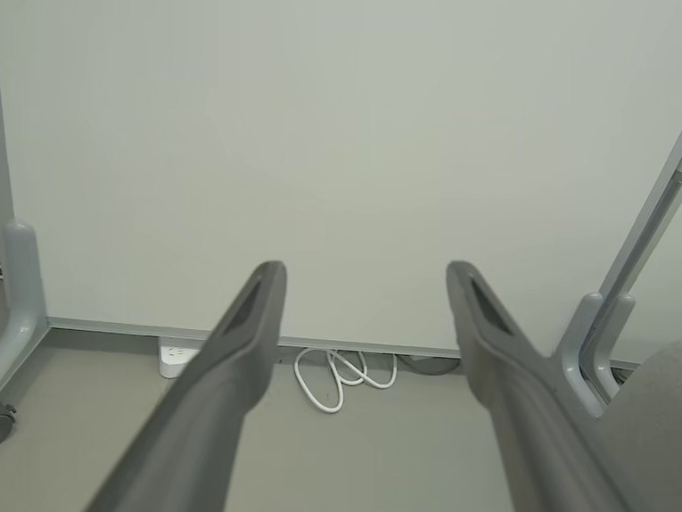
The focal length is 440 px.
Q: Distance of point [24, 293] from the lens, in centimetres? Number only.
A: 68.4
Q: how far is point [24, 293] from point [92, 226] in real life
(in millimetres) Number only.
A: 156
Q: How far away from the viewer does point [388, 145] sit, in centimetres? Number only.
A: 61.7
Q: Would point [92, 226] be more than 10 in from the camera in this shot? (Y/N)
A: Y
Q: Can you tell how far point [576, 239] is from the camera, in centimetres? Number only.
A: 71.5
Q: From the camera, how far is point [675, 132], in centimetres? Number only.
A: 62.9
